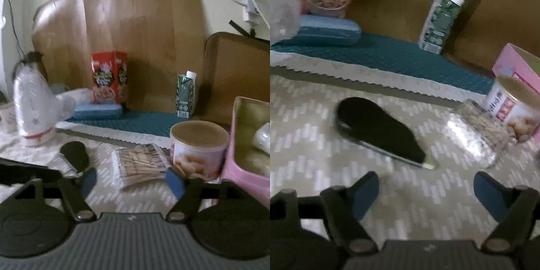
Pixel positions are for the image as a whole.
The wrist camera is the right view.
Operator: Longest side of the black case @ column 377, row 132 — how long, in millimetres? A rough figure will do.
Robot: 79 mm
Operator: The green carton @ column 442, row 23 and the blue case @ column 327, row 33: which of them is farther from the lens?
Robot: the green carton
